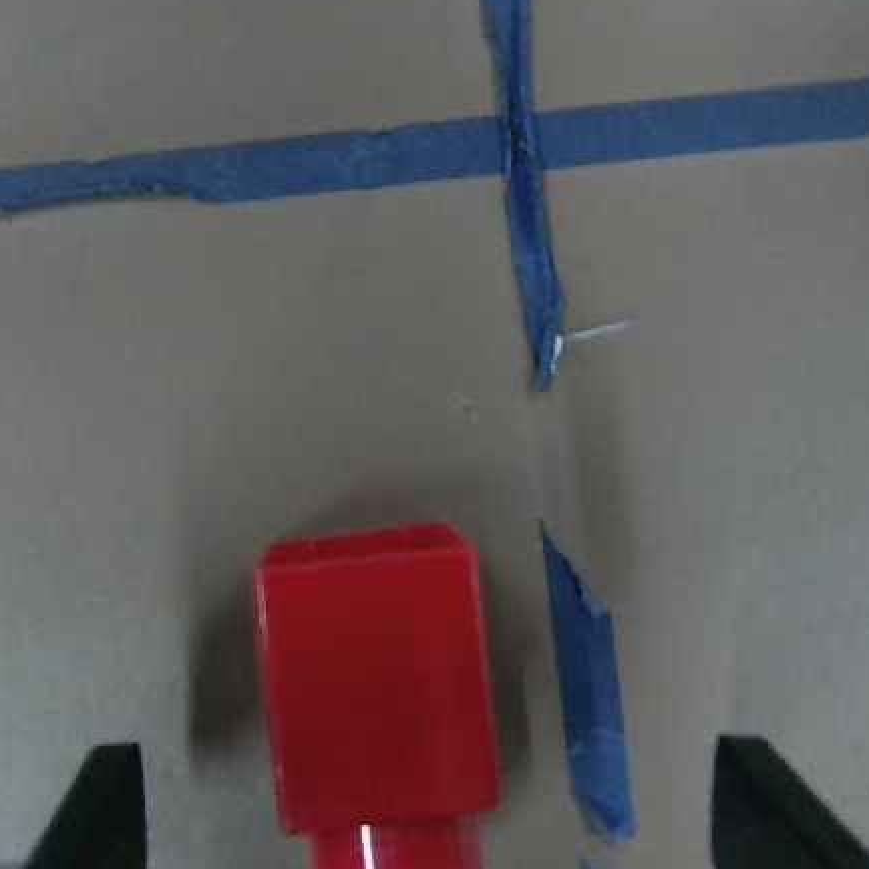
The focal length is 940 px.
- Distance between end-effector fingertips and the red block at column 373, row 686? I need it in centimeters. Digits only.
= 3.9
